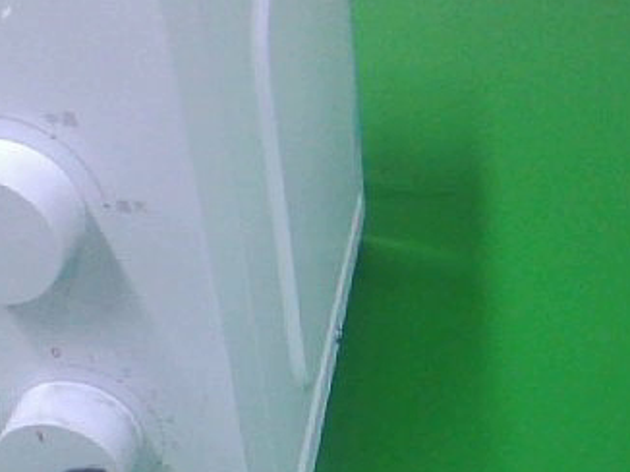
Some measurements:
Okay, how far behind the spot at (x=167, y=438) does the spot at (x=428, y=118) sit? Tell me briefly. In this image, the spot at (x=428, y=118) is behind the spot at (x=167, y=438) by roughly 402 mm.
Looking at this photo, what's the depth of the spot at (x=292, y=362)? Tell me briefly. Along the camera's viewing axis, the spot at (x=292, y=362) is 353 mm out.
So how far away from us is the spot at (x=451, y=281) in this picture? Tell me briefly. From the lens, the spot at (x=451, y=281) is about 515 mm away.
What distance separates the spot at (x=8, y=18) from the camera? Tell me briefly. The distance from the camera to the spot at (x=8, y=18) is 222 mm.
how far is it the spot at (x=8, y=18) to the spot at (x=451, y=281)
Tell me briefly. As the crow flies, the spot at (x=8, y=18) to the spot at (x=451, y=281) is 333 mm.
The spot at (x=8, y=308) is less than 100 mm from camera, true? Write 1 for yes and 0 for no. 0
